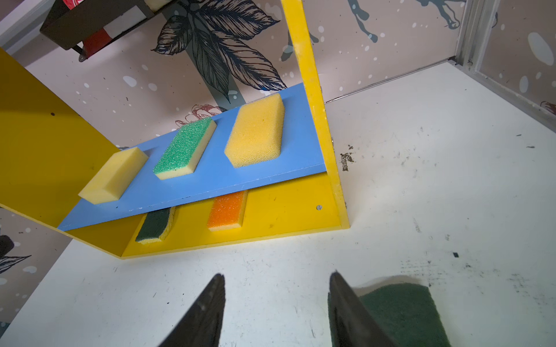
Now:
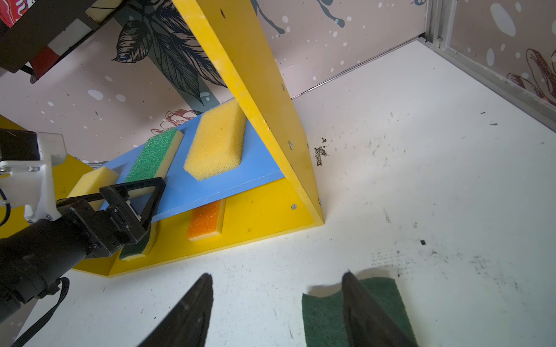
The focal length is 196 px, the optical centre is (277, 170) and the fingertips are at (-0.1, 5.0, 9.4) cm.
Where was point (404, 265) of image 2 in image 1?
[435, 276]
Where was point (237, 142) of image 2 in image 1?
[278, 134]
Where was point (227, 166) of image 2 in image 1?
[267, 156]
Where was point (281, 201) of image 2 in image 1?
[306, 201]
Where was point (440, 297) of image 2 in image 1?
[476, 311]
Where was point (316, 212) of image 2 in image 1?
[345, 214]
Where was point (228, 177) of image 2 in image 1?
[266, 166]
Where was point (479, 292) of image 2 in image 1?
[518, 310]
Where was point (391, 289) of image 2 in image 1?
[424, 297]
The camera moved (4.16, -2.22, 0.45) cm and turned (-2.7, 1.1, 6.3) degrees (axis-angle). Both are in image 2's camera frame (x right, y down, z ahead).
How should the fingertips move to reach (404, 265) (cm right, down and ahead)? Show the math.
Same point in image 1: (435, 276)
Lens distortion: small
Without the rotation = (435, 276) rotated by (2.7, -1.1, -6.3) degrees = (435, 246)
Disparity in x = 435 − 404 = 31 px
Pixels from centre = 435 − 277 = 158 px
Depth = (focal length × move right − pixels from centre × move ahead) ÷ disparity = (196 × 4.16 − 158 × 0.45) ÷ 31 = (815.36 − 71.1) ÷ 31 = 744.26 ÷ 31 = 24.0 cm
Right of the camera ≈ 15.5 cm
Down from the camera ≈ 11.0 cm
Offset = (right, down, depth) − fingertips = (15.5, 11.0, 24.0) − (-0.1, 5.0, 9.4) = (15.6, 6.0, 14.6) cm
Between the fingers? no
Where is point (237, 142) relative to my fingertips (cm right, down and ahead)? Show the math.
Same point in image 1: (278, 134)
Lens distortion: small
Without the rotation = (278, 134) rotated by (2.7, -1.1, -6.3) degrees = (270, 125)
Disparity in x = 270 − 237 = 33 px
Pixels from centre = 270 − 277 = -7 px
Depth = (focal length × move right − pixels from centre × move ahead) ÷ disparity = (196 × 4.16 − (-7) × 0.45) ÷ 33 = (815.36 − (-3.15)) ÷ 33 = 818.51 ÷ 33 = 24.8 cm
Right of the camera ≈ -5.1 cm
Down from the camera ≈ -3.2 cm
Offset = (right, down, depth) − fingertips = (-5.1, -3.2, 24.8) − (-0.1, 5.0, 9.4) = (-5.0, -8.2, 15.4) cm
Between the fingers? no
